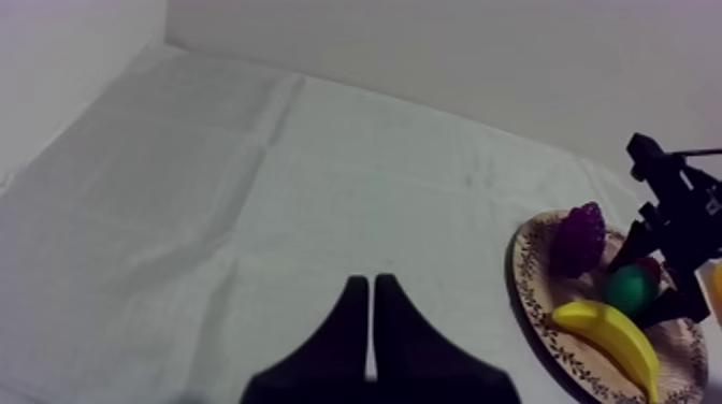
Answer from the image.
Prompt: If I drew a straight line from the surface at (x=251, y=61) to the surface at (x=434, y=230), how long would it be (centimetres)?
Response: They're about 40.7 centimetres apart.

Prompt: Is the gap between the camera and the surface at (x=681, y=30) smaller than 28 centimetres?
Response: nope

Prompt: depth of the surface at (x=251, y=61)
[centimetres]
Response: 62.7 centimetres, roughly.

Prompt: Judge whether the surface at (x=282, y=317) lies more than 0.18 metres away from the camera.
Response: yep

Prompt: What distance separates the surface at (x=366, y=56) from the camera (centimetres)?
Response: 62.2 centimetres from the camera.

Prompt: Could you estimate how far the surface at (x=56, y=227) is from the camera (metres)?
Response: Roughly 0.308 metres from the viewpoint.

